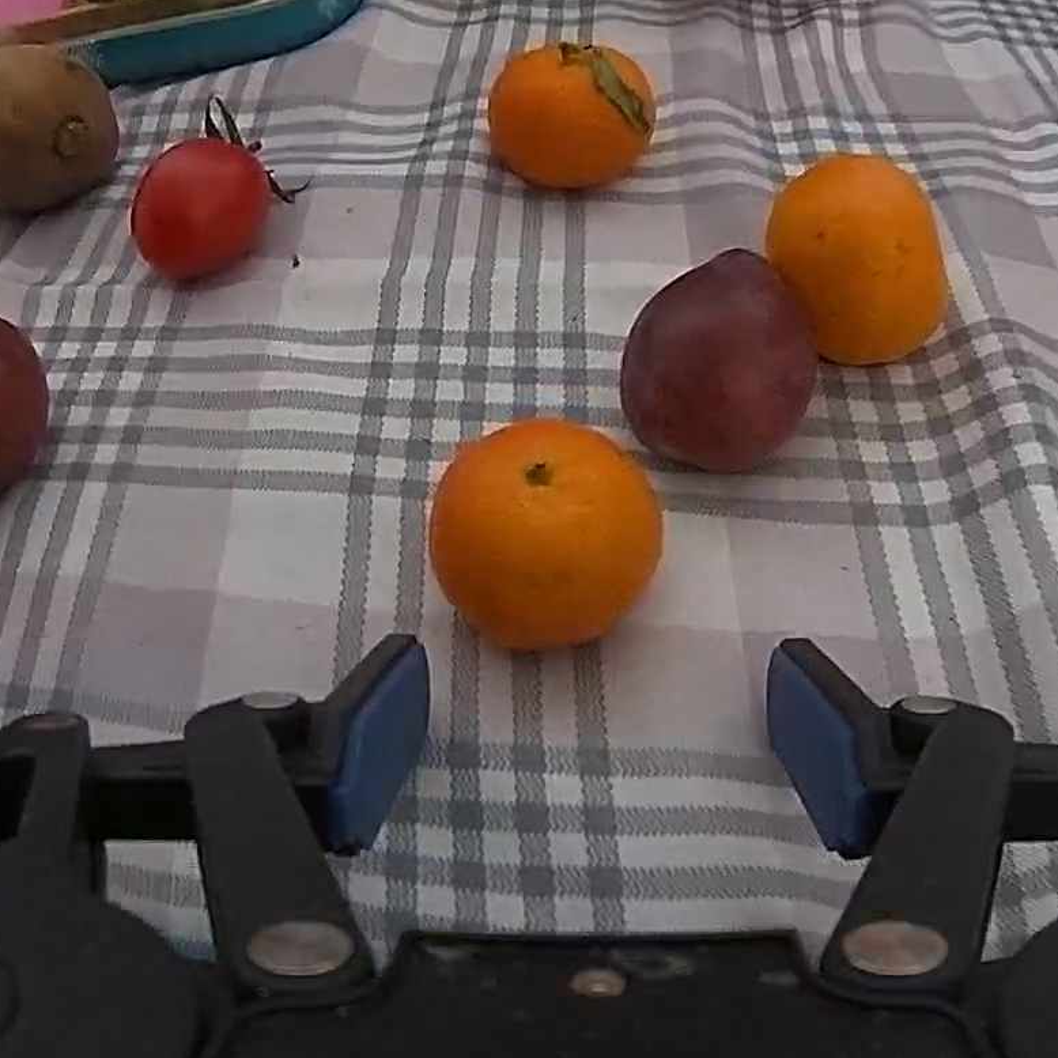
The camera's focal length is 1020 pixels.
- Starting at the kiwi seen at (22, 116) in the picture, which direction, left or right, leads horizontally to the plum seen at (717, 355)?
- Right
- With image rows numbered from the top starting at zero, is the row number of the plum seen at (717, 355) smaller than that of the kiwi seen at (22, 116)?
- No
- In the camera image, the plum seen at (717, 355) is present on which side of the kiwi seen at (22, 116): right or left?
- Right
